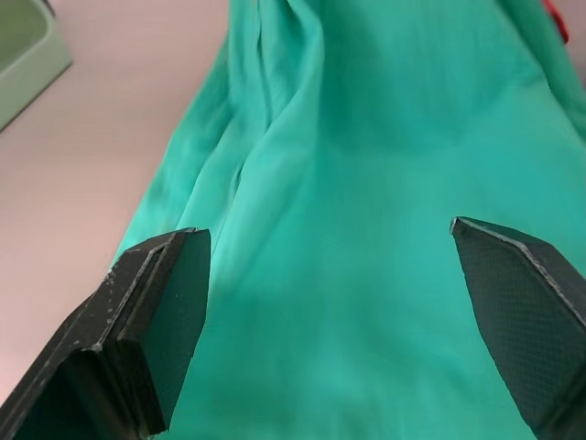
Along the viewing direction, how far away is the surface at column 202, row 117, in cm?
21.3 cm
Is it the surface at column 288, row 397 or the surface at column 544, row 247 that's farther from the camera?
The surface at column 288, row 397
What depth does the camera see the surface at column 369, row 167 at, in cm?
17.6 cm
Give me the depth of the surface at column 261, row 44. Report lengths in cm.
18.4 cm
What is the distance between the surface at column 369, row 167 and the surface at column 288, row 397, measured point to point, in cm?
10.9 cm
